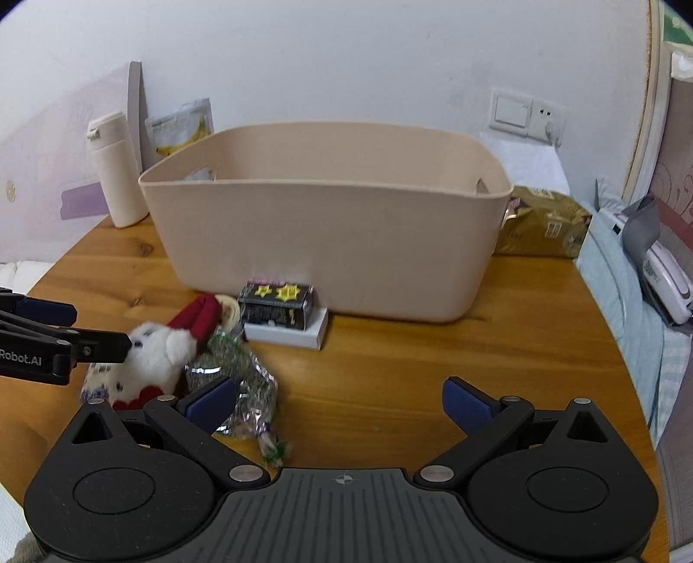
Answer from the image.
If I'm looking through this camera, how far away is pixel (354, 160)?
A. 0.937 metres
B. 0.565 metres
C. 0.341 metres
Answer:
C. 0.341 metres
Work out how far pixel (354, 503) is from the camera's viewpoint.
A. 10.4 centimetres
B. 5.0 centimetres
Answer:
B. 5.0 centimetres
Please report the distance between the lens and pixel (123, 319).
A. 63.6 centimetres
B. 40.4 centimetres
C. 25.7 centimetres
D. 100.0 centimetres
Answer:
C. 25.7 centimetres
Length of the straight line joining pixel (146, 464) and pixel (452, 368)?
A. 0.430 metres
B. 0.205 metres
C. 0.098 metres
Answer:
B. 0.205 metres
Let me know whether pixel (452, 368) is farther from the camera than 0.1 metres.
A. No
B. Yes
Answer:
B. Yes
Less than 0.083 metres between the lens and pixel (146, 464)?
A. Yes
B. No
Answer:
A. Yes
